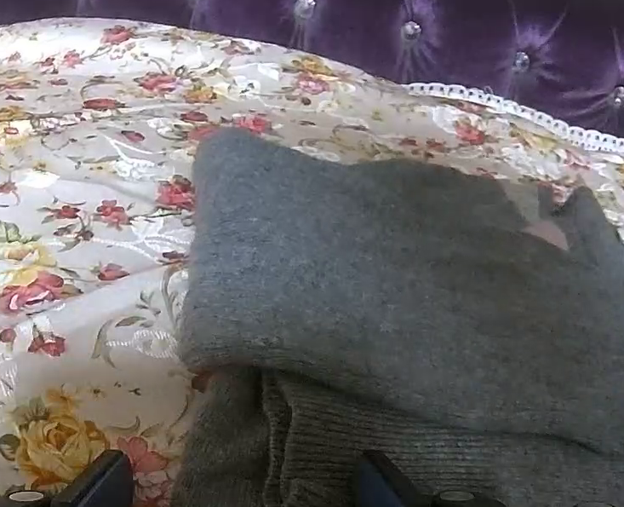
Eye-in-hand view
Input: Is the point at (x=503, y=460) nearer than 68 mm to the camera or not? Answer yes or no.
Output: no
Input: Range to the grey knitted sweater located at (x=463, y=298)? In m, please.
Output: I'd say 0.191 m.
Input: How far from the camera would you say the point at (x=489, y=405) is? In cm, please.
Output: Roughly 15.3 cm.
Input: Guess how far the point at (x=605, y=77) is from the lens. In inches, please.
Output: Depth: 19.2 in.
